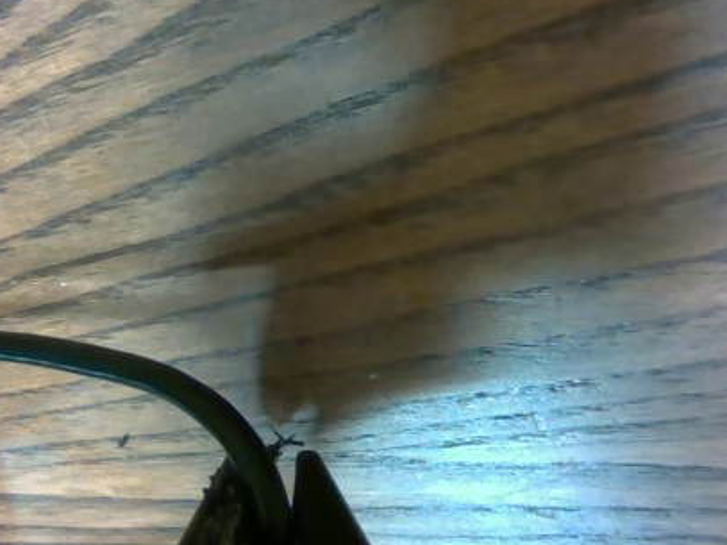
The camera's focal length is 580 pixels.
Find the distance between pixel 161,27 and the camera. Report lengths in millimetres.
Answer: 78
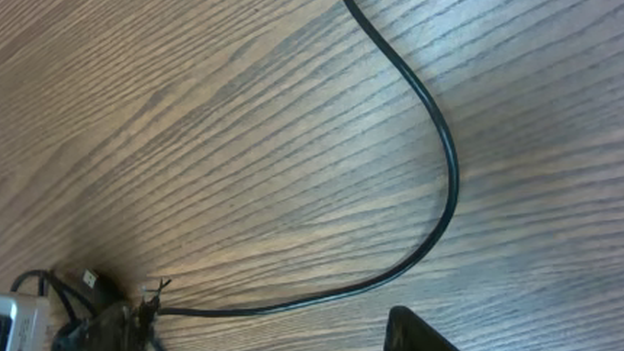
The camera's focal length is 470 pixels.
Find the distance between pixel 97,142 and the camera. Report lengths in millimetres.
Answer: 339
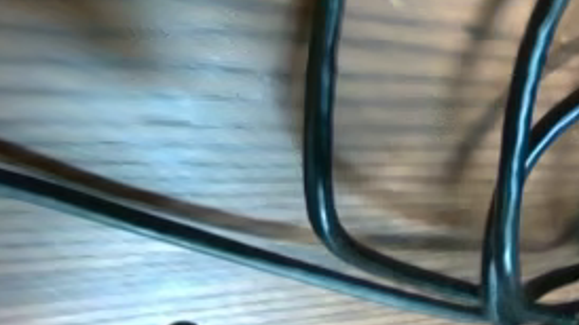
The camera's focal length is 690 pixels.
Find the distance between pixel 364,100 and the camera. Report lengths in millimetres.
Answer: 123
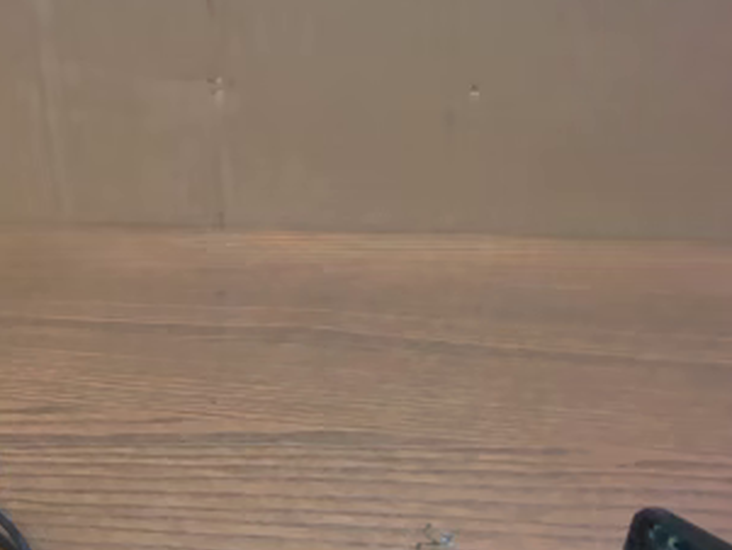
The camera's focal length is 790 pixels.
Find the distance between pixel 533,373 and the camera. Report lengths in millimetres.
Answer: 464
